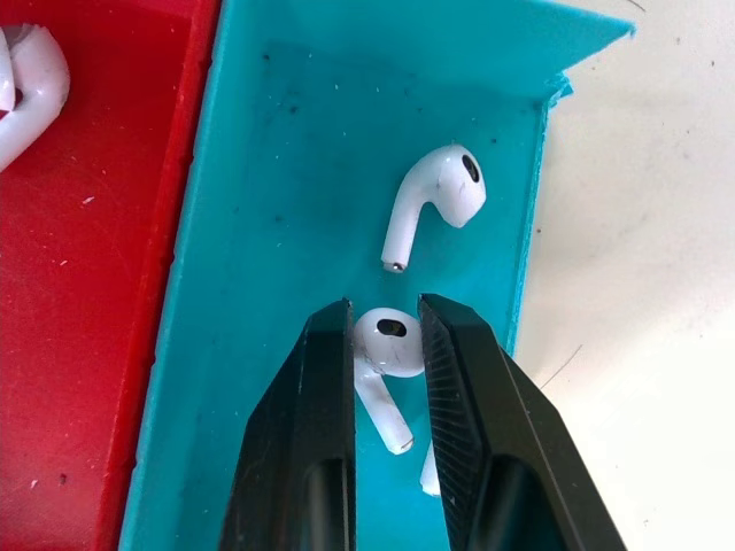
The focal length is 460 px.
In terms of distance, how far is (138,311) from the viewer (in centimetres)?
8.7

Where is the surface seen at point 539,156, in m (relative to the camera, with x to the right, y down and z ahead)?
(0.052, -0.035, 0.131)

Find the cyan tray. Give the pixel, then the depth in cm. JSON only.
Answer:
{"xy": [287, 173], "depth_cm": 12.5}

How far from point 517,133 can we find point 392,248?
0.168 feet

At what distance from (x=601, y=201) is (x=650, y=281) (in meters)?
0.031

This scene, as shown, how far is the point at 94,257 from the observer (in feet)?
0.407

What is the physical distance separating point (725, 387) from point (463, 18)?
0.464 feet

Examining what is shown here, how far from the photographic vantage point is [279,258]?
0.410ft

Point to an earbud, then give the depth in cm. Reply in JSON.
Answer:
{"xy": [388, 343], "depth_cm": 9.7}

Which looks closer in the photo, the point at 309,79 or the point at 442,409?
the point at 442,409

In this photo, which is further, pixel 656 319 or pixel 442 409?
pixel 656 319

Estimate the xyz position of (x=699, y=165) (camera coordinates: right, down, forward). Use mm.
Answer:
(108, -35, 142)

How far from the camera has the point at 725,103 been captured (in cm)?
14.2

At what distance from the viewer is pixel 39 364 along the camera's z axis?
0.404 feet

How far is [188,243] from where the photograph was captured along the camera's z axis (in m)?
0.089

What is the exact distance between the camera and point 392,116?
5.00 inches

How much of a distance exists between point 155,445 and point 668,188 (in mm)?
161

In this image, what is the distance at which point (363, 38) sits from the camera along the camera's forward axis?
11.5 centimetres
